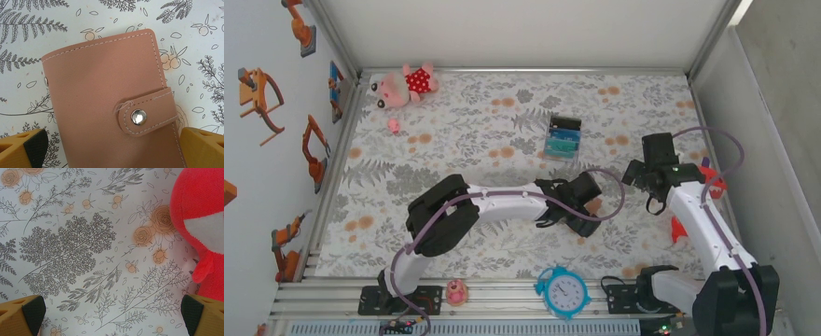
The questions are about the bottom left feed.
L/R of the red plush toy at 199,220 w.r.t. gripper - right
gripper-frame up/down to the red plush toy at 199,220 - up: 4.1 cm
